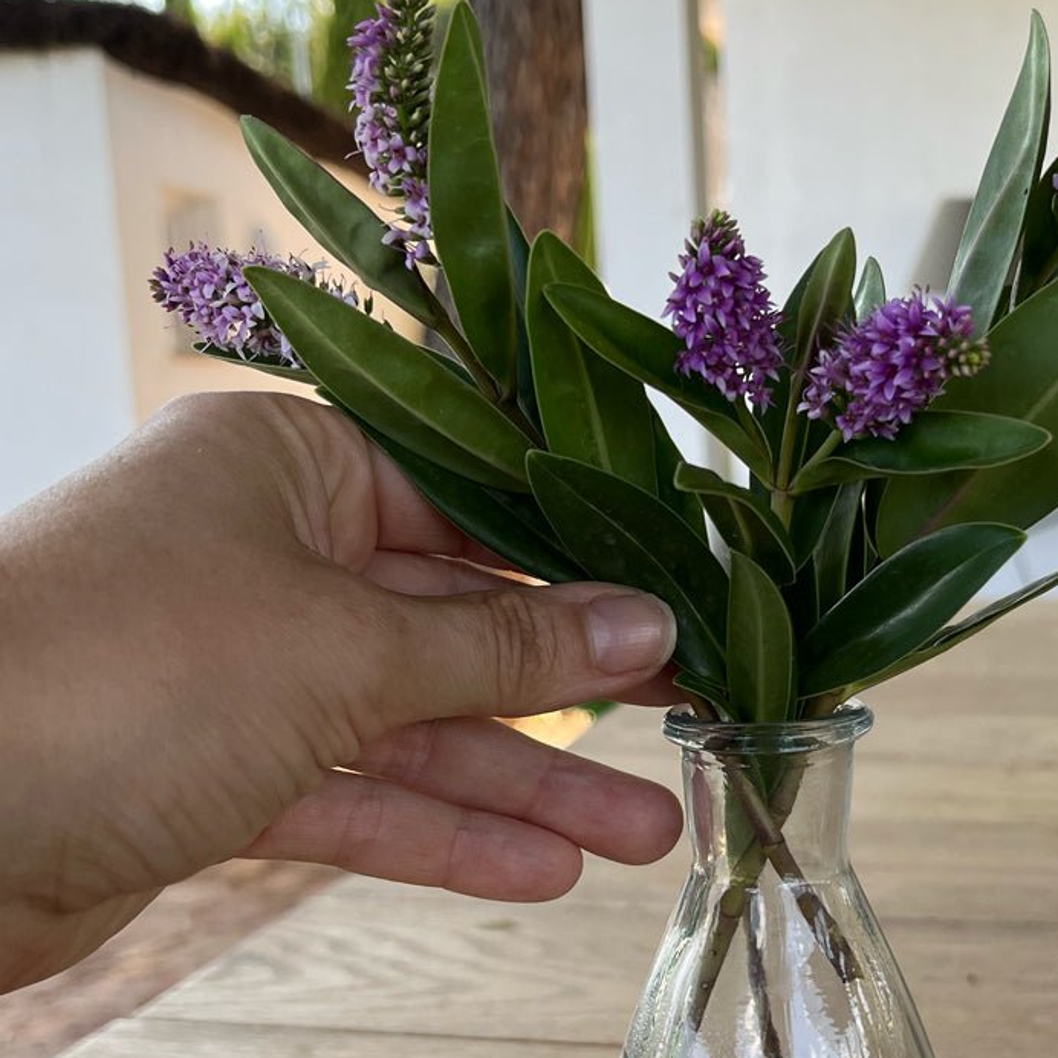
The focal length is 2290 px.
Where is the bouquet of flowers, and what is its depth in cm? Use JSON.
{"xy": [785, 379], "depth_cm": 43.2}
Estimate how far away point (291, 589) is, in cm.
48.3
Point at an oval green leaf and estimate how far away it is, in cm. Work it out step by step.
Pixel: (471, 205)
Edge pixels: (453, 12), (503, 393)
Size in pixels = √((503 - 453)² + (393 - 12)²) = 384 px
Physical size ≈ 7.2 cm
Distance from the camera = focal length × physical size / size in pixels = 2290 × 7.2 / 384 = 42.9 cm
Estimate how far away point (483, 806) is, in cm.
64.2
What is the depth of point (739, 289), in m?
0.383
